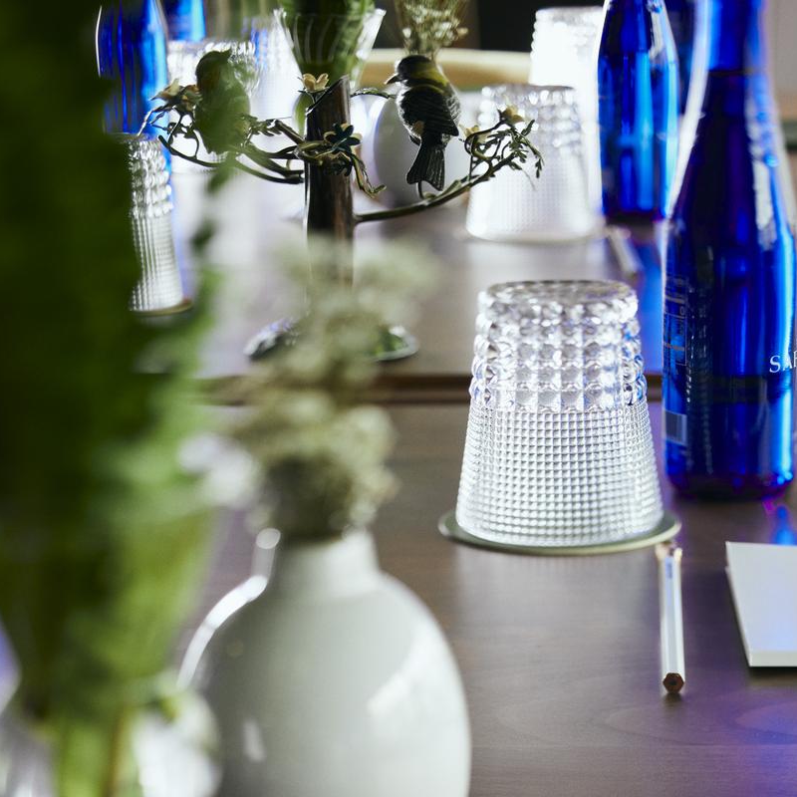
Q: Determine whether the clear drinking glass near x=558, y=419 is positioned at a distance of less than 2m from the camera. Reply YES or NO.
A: YES
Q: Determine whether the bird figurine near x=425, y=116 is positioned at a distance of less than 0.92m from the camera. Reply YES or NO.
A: NO
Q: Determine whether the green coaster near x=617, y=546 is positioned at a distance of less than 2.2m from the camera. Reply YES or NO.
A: YES
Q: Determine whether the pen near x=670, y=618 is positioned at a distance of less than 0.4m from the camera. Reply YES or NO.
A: NO
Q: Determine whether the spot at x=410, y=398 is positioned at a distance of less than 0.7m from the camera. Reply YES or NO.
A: NO
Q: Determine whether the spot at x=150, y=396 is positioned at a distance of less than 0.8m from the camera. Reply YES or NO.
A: YES
